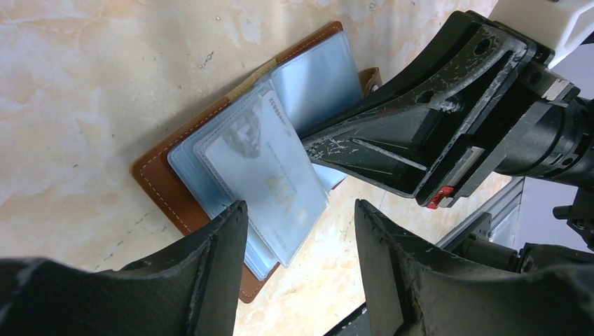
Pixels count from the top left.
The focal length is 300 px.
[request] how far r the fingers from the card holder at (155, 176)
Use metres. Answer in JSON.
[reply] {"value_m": 0.070}
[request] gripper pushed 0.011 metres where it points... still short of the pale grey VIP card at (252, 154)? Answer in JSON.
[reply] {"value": true}
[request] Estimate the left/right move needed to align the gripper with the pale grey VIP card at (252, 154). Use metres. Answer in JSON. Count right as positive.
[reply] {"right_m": -0.026}
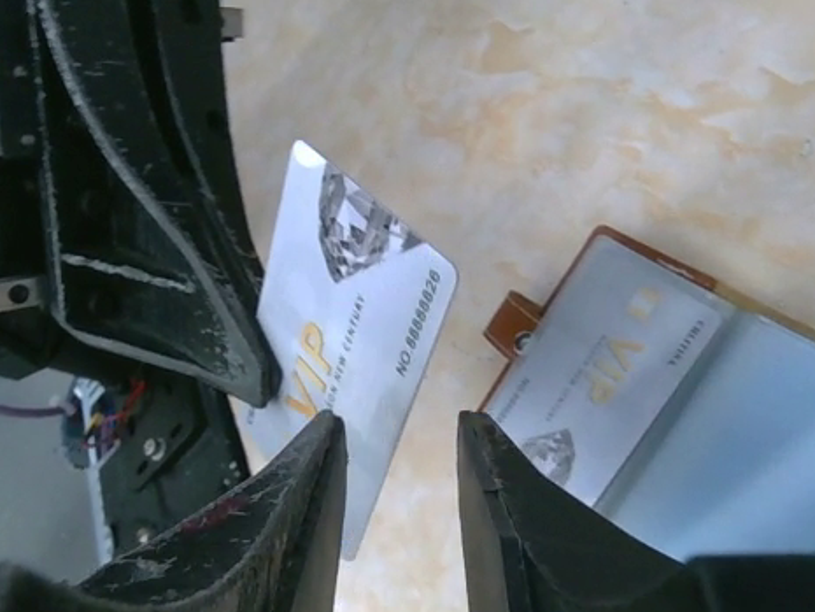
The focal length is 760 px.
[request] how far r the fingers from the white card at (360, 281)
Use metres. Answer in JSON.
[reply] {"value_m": 0.031}
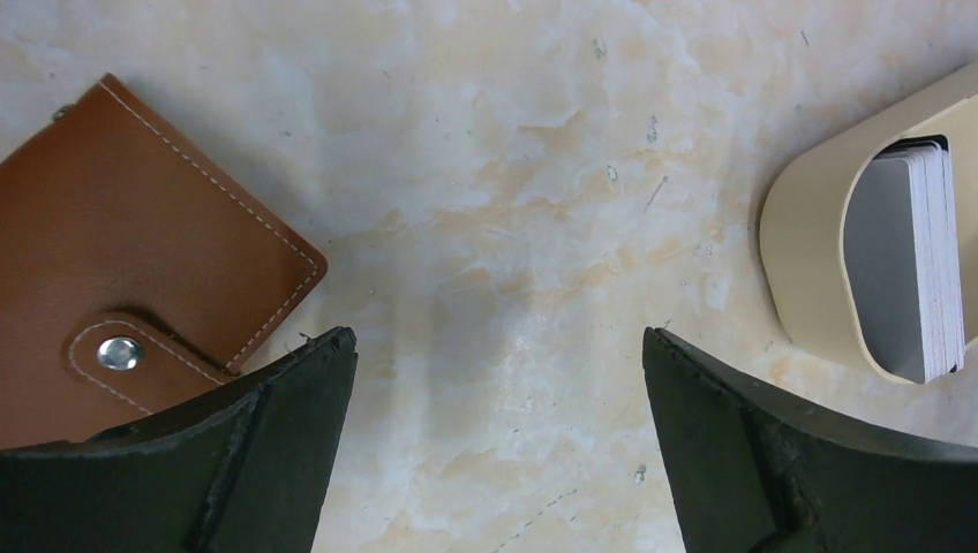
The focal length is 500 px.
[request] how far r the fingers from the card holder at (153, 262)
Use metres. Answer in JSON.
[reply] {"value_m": 0.096}
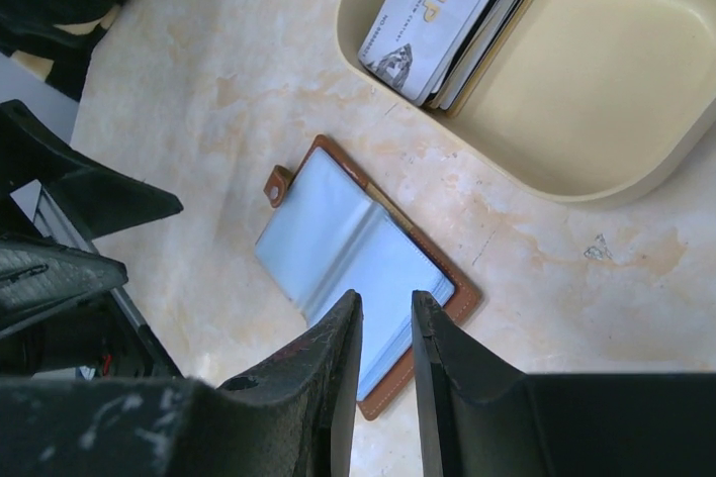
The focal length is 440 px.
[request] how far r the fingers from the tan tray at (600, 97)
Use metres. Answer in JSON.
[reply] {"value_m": 0.137}
